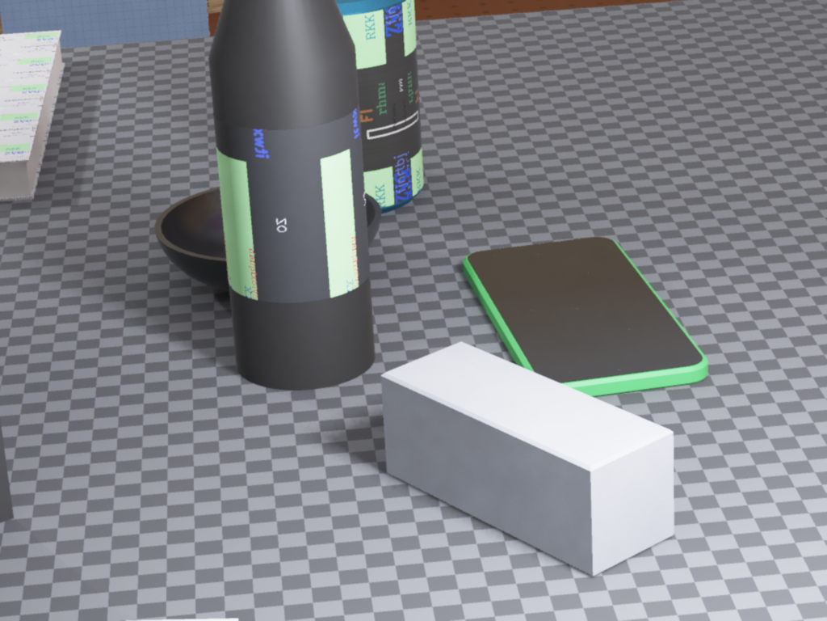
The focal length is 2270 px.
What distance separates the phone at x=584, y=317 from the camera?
98.4 cm.

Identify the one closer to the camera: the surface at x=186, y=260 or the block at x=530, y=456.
The block at x=530, y=456.

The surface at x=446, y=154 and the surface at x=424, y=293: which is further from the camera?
The surface at x=446, y=154.

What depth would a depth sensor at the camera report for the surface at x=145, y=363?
98.3 cm.

